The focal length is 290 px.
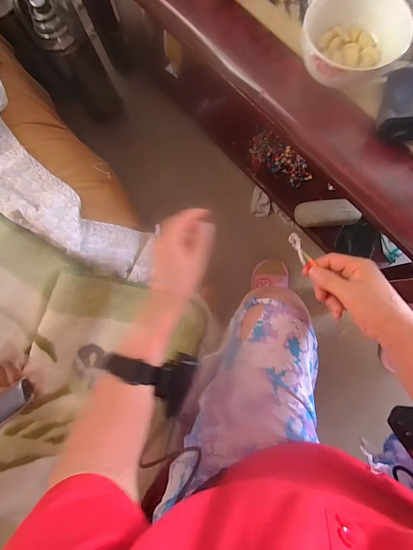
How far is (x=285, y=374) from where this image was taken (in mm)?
390

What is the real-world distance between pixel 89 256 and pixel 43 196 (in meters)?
0.128

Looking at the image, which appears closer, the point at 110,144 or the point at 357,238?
the point at 357,238

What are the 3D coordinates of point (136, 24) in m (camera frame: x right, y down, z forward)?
(-0.196, -0.701, 0.765)

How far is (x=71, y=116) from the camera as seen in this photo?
911 mm

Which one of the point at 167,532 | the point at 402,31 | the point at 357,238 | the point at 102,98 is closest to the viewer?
the point at 167,532

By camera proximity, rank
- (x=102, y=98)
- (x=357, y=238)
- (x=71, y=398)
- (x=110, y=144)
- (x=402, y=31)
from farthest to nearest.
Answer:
(x=110, y=144)
(x=102, y=98)
(x=357, y=238)
(x=71, y=398)
(x=402, y=31)

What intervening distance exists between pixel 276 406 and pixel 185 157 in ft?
3.038

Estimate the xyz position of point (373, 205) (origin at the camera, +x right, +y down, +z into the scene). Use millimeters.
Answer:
(231, -97, 401)

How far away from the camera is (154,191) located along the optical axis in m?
1.128

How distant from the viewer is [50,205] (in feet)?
1.442

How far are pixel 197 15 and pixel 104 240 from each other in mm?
407

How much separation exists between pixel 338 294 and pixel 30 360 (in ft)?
1.501

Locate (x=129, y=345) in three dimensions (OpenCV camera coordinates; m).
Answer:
(-0.122, 0.110, 0.469)

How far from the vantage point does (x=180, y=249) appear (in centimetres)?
38.9

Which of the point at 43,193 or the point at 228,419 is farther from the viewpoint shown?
the point at 43,193

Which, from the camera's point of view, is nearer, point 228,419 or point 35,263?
point 228,419

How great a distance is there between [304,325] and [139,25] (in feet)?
2.987

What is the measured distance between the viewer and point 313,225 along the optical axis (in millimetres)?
696

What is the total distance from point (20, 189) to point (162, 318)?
1.036ft

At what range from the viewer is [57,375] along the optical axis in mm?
459

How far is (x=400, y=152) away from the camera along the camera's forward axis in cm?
39.3

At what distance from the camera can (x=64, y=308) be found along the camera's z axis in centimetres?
45.2
